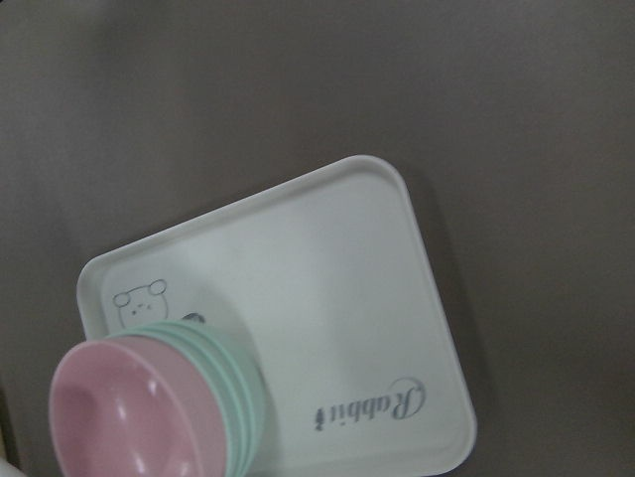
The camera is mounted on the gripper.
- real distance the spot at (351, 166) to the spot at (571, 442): 22.8 centimeters
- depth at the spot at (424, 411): 31.6 centimeters
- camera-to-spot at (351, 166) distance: 32.6 centimeters
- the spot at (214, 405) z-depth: 27.6 centimeters
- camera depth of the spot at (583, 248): 28.2 centimeters
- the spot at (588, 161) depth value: 27.9 centimeters
